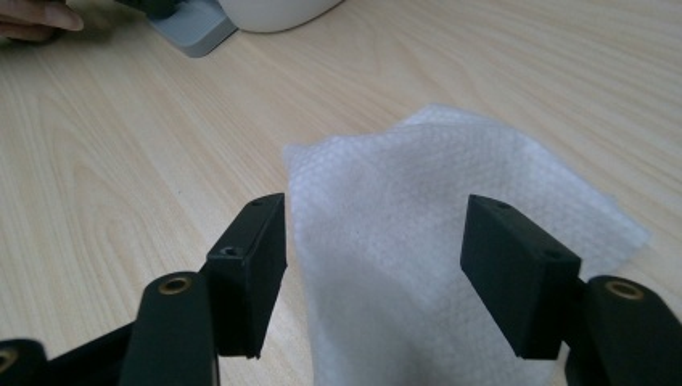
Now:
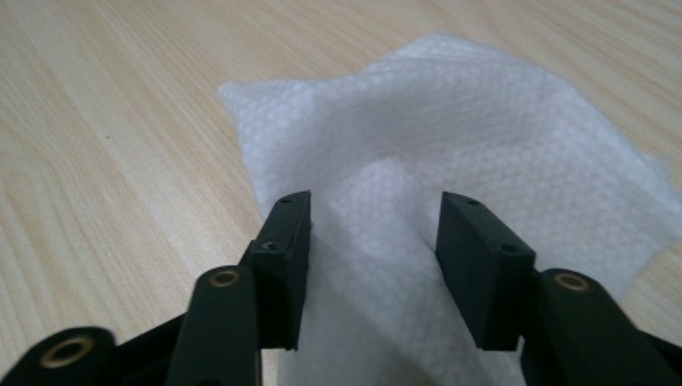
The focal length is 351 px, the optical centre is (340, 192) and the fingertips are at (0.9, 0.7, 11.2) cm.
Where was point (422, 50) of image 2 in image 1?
[423, 119]
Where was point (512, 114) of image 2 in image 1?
[494, 162]
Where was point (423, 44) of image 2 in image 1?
[424, 113]
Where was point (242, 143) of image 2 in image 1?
[290, 187]
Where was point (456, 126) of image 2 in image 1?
[454, 172]
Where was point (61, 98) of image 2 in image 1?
[145, 163]
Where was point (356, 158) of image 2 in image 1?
[378, 199]
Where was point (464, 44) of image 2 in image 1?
[454, 112]
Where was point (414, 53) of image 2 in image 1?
[417, 121]
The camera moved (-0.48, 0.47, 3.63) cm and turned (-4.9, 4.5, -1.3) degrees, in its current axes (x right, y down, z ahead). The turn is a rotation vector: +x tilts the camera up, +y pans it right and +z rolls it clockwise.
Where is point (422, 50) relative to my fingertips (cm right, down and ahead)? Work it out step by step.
Same point in image 1: (423, 119)
Lens distortion: small
With the camera's turn undone = (423, 119) rotated by (4.9, -4.5, 1.3) degrees = (398, 90)
Parallax in y = 90 − 50 = 40 px
Pixels from centre = 90 − 192 = -102 px
Depth = (focal length × move down − pixels from centre × move ahead) ÷ parallax = (351 × 0.47 − (-102) × 3.63) ÷ 40 = (164.97 − (-370.26)) ÷ 40 = 535.23 ÷ 40 = 13.4 cm
Right of the camera = (x − centre x) × depth ÷ focal length = (422 − 340) × 13.4 ÷ 351 = 3.1 cm
Down from the camera = (y − centre y) × depth ÷ focal length = (50 − 192) × 13.4 ÷ 351 = -5.4 cm
From the fingertips = (right, down, depth) − fingertips = (3.1, -5.4, 13.4) − (0.9, 0.7, 11.2) = (2.2, -6.1, 2.2) cm
Is that point where the fingertips would close? no
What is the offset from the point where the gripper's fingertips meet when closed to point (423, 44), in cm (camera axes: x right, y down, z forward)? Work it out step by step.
Same point in image 1: (424, 113)
Lens distortion: small
With the camera's turn undone = (424, 113) rotated by (4.9, -4.5, 1.3) degrees = (399, 84)
Parallax in y = 84 − 44 = 40 px
Pixels from centre = 84 − 192 = -108 px
Depth = (focal length × move down − pixels from centre × move ahead) ÷ parallax = (351 × 0.47 − (-108) × 3.63) ÷ 40 = (164.97 − (-392.04)) ÷ 40 = 557.01 ÷ 40 = 13.9 cm
Right of the camera = (x − centre x) × depth ÷ focal length = (423 − 340) × 13.9 ÷ 351 = 3.3 cm
Down from the camera = (y − centre y) × depth ÷ focal length = (44 − 192) × 13.9 ÷ 351 = -5.9 cm
From the fingertips = (right, down, depth) − fingertips = (3.3, -5.9, 13.9) − (0.9, 0.7, 11.2) = (2.4, -6.6, 2.7) cm
Is that point where the fingertips would close? no
